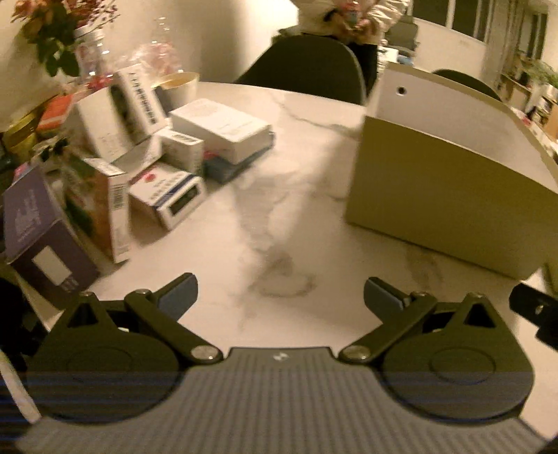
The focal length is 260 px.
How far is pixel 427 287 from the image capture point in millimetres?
208

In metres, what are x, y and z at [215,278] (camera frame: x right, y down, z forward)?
(-0.056, 0.053, 0.216)

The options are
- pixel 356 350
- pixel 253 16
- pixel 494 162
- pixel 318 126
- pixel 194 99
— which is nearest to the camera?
pixel 356 350

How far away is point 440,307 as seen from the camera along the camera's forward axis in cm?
8.2

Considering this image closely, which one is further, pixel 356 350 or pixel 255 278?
pixel 255 278

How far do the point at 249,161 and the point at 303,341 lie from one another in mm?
226

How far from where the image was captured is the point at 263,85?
81.6 centimetres

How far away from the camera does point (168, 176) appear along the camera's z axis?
0.265 meters

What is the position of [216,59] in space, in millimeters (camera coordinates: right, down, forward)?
(-251, -618, 872)

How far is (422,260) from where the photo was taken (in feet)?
0.750

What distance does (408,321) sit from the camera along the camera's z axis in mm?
73

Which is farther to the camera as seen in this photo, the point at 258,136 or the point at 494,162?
the point at 258,136

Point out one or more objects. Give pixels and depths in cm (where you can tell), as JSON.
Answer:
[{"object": "purple box", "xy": [42, 234]}, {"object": "deep olive cardboard box", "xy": [450, 206], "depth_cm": 19.0}, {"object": "barcode", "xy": [118, 197], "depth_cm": 18.9}]

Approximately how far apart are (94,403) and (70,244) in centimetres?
19.4

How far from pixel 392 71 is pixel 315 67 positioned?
46.3 centimetres

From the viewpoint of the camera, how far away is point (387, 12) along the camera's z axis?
0.644m

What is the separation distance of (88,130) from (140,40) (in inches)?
22.34

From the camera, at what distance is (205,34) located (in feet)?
2.468
